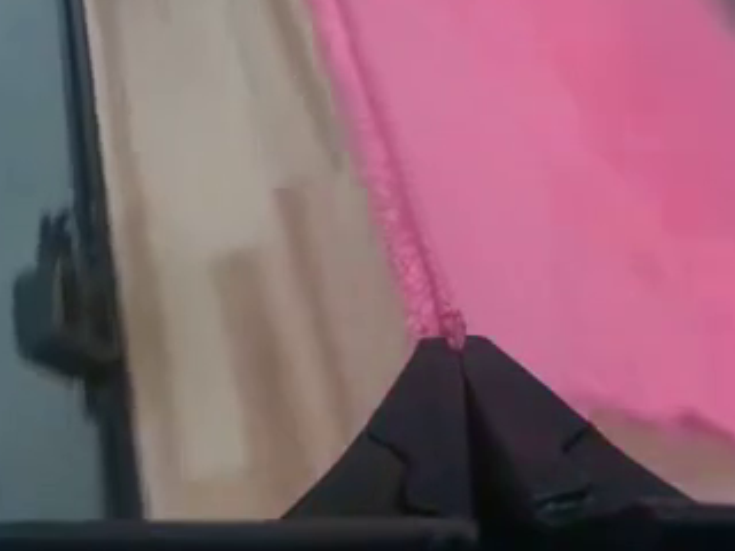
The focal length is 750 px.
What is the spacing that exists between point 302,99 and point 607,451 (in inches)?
15.01

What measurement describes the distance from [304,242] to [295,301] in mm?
33

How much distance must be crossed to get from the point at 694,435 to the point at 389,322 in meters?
0.138

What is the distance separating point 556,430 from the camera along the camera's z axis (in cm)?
7.6

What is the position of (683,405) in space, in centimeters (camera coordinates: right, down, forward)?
(12.6, 5.2, 29.9)

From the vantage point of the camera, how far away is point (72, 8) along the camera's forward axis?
525 mm

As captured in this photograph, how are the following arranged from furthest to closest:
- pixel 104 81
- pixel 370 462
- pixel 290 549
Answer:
pixel 104 81, pixel 370 462, pixel 290 549

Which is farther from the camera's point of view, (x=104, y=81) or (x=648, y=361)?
(x=104, y=81)

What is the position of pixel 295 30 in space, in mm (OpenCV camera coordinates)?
(-45, -151, 453)

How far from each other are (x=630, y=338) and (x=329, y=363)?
0.135 meters

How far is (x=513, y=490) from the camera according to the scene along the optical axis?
2.75 inches

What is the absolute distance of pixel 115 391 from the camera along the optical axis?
0.379 metres

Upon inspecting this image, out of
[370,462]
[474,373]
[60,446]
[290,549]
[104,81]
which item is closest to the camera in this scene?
[290,549]

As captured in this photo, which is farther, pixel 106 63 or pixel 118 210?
pixel 106 63

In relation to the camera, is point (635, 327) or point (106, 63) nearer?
point (635, 327)

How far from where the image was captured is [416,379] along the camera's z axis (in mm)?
89

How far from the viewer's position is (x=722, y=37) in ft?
1.192

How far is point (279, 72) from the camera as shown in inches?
17.38

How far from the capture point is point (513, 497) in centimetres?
7.0

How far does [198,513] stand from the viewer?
341 mm

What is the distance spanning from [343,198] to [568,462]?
1.078 ft

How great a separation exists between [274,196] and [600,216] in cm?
17.1

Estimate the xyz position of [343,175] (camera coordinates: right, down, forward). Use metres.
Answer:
(-0.013, -0.053, 0.396)
